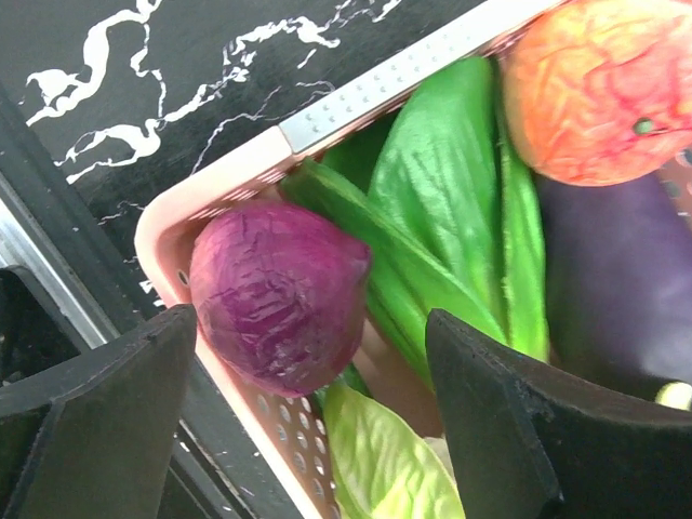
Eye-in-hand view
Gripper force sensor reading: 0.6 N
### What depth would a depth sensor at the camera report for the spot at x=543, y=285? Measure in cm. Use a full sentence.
The range from the camera to the spot at x=543, y=285 is 21.2 cm.

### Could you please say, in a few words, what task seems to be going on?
Picking or placing vegetables in a basket

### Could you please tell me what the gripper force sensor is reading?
The gripper force sensor is reading 0.6 N.

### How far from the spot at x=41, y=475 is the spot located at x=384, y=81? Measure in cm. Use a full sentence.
Going straight from the spot located at x=384, y=81 to the spot at x=41, y=475 covers 13.7 cm.

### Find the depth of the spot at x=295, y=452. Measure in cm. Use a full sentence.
In this image, the depth of the spot at x=295, y=452 is roughly 18.3 cm.

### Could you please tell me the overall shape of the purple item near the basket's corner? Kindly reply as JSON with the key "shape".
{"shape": "round"}

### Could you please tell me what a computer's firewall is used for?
Filtering network traffic

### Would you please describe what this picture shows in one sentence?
A dark gripper is positioned over a pink plastic basket of vegetables, including a purple cabbage-like item, green leaves and a dark purple eggplant-like item, on a black surface with white marbling.

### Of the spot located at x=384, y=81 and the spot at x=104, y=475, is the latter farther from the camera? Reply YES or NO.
NO

